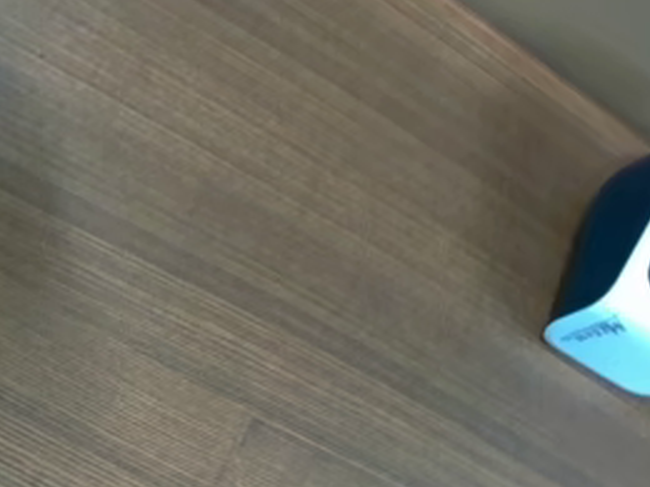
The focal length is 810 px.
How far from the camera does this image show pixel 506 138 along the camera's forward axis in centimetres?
50.0

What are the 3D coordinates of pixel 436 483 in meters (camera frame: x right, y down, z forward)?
(0.056, 0.124, 0.424)

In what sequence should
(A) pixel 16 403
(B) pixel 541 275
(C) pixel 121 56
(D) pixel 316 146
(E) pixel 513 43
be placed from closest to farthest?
1. (A) pixel 16 403
2. (C) pixel 121 56
3. (D) pixel 316 146
4. (B) pixel 541 275
5. (E) pixel 513 43

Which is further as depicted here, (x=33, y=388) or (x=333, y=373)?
(x=333, y=373)

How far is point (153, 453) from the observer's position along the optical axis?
360 millimetres

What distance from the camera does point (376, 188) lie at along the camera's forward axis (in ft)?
1.479

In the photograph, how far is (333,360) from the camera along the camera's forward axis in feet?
1.358

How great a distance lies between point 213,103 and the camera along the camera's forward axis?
41.9 centimetres

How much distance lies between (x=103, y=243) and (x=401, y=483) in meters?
0.192

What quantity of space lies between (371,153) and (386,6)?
0.092 meters

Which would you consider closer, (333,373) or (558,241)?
(333,373)

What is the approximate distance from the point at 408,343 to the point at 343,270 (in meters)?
0.052

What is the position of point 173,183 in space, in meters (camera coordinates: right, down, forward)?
(-0.075, -0.029, 0.398)

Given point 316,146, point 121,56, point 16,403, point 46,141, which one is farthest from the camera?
point 316,146

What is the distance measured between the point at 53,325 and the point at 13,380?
0.031 m

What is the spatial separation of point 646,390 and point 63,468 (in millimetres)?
326

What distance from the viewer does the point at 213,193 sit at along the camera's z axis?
1.334 ft

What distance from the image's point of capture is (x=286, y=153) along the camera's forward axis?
431 mm

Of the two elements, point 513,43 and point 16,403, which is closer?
point 16,403

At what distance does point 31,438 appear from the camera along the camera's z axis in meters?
0.337

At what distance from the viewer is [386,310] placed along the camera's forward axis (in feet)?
1.428

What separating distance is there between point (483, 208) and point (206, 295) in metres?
0.176

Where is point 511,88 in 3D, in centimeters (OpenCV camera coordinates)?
(10.8, -9.1, 51.1)
